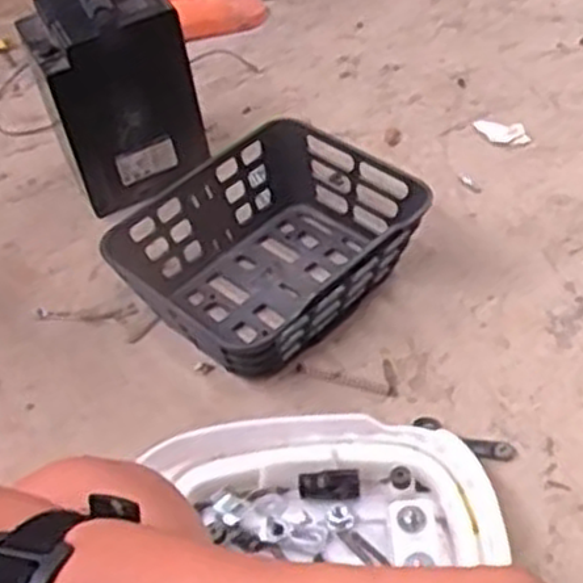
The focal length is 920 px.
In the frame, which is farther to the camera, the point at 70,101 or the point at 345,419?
the point at 70,101

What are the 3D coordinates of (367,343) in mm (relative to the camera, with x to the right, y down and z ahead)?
(88, 60, 1085)

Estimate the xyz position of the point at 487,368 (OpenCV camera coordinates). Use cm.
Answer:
(21.9, 8.5, 103.7)

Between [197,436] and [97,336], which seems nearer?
[197,436]

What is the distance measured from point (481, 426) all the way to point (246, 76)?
2.508 feet

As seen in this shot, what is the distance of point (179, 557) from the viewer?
30.2 cm

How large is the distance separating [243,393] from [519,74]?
2.421 ft

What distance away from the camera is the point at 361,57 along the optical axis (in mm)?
1519

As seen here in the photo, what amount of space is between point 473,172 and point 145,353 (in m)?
0.522

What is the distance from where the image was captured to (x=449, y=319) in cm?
109.5

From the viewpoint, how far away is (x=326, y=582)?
0.283 metres

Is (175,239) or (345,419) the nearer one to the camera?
(345,419)

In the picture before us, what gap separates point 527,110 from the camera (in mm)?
1384

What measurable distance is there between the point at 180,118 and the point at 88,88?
5.44 inches

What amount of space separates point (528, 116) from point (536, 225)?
25.4cm

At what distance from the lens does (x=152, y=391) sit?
104.7 cm

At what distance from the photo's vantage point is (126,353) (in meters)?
1.095

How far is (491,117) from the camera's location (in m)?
1.377

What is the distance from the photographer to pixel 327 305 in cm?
102.1

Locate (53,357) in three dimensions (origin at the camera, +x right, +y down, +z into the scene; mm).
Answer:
(-287, 79, 1109)

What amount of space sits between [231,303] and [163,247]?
11.0 cm
